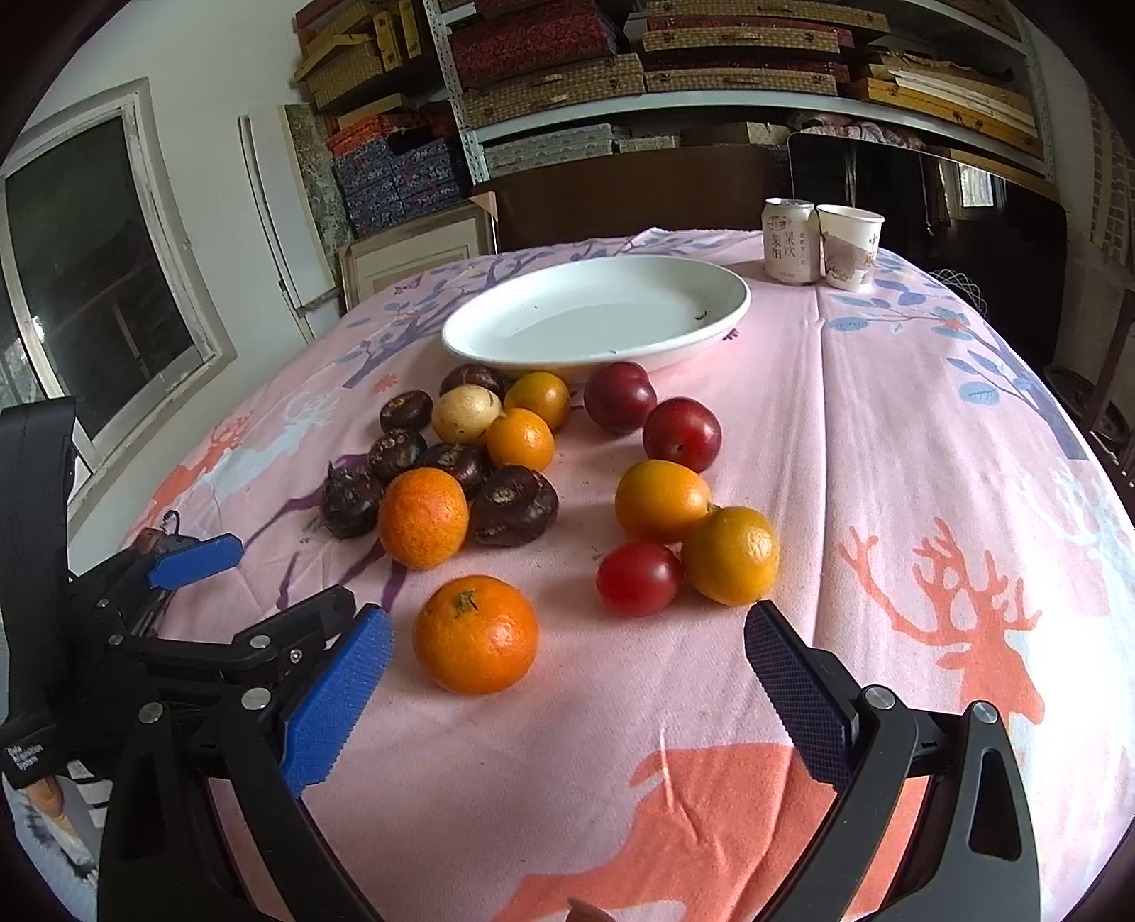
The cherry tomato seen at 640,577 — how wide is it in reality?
3.1 cm
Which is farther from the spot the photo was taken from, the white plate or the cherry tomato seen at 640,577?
the white plate
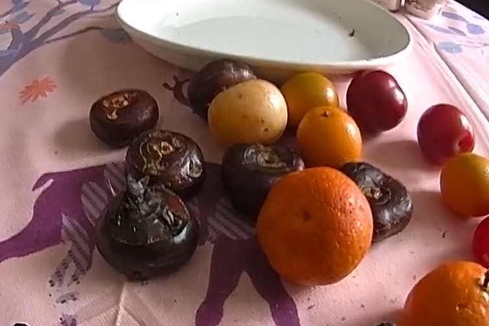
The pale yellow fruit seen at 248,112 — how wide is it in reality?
4.1 cm
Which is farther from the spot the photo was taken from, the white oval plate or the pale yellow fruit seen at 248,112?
the white oval plate
